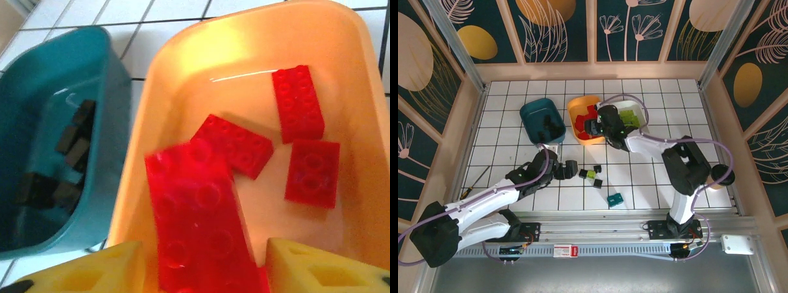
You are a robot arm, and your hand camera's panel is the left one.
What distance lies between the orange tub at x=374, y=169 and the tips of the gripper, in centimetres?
approx 11.2 centimetres

